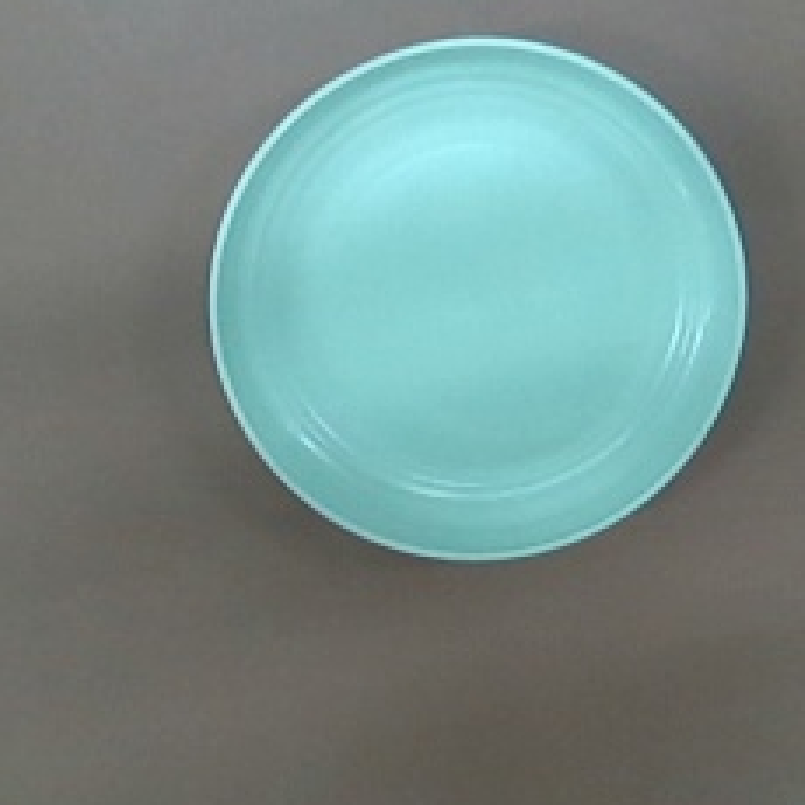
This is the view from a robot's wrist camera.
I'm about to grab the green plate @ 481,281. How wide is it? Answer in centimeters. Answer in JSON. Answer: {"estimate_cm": 19.7}
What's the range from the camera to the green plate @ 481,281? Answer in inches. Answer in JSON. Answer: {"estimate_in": 20.4}
